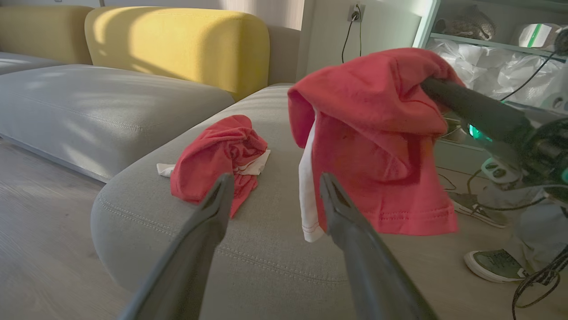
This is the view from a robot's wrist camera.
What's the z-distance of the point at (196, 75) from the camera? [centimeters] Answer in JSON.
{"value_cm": 110.7}
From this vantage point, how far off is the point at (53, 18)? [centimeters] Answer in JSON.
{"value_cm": 130.4}
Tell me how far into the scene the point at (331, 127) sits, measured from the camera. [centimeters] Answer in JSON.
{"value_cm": 16.2}
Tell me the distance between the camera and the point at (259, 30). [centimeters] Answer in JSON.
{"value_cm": 104.4}
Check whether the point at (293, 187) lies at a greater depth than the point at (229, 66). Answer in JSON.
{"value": false}
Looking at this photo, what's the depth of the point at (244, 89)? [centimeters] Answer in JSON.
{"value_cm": 109.4}
